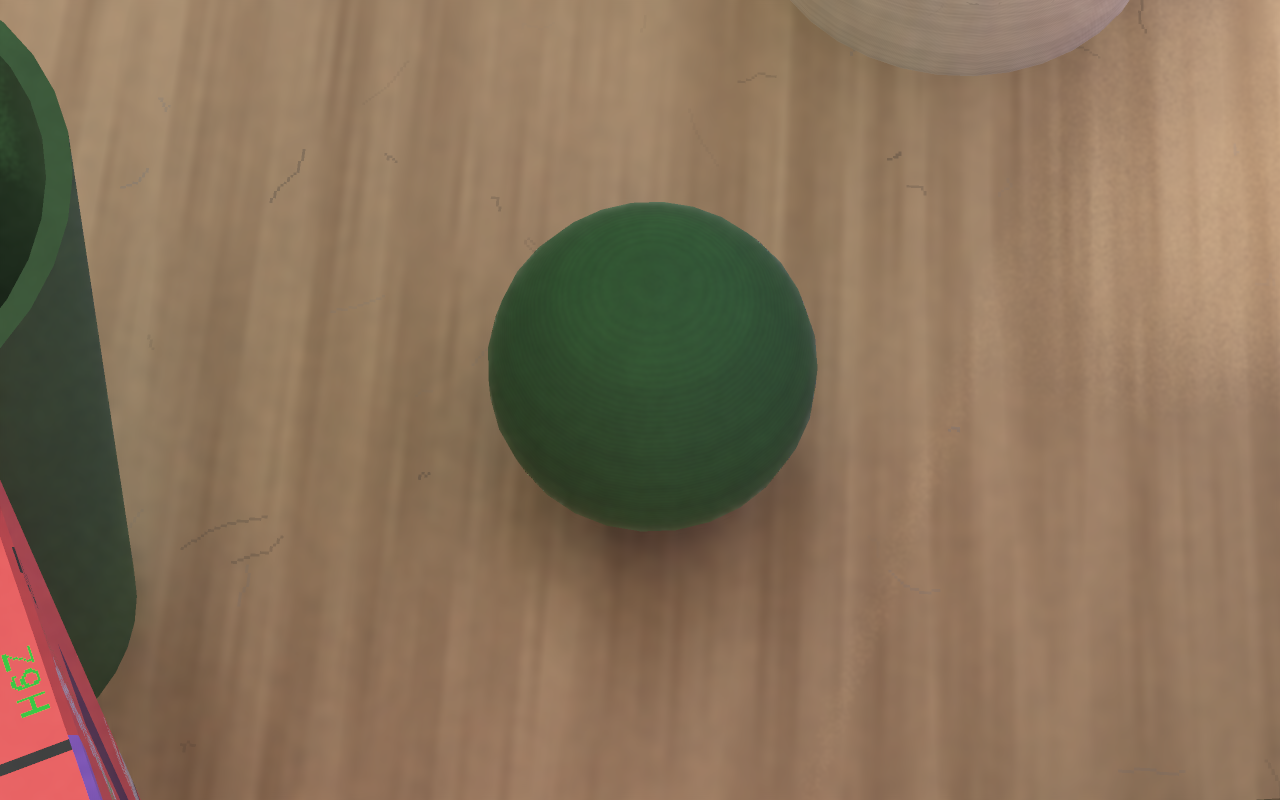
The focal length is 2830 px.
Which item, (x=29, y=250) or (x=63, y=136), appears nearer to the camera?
(x=63, y=136)

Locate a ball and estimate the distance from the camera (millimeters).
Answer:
(652, 366), 386 millimeters

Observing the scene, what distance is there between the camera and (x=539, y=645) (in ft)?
1.361

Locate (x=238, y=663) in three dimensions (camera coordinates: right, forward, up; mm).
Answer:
(-59, 414, -38)

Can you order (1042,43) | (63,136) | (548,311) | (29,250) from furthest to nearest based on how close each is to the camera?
(1042,43)
(548,311)
(29,250)
(63,136)

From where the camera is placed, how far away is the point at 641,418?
38.7 cm

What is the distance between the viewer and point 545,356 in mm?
391

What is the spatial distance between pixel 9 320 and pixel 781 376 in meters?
0.122

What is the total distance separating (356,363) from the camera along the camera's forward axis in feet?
1.435

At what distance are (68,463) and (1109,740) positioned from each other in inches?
6.12

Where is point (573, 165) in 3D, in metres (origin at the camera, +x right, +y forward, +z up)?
(-0.011, 0.455, 0.038)

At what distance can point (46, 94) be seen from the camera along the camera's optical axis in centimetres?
32.6

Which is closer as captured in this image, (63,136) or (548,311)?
(63,136)

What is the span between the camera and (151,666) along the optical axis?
0.413m

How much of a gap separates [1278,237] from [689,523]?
0.112m

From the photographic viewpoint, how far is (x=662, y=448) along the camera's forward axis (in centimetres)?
38.9

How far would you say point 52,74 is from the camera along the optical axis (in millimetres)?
463

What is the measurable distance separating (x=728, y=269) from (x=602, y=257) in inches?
0.69
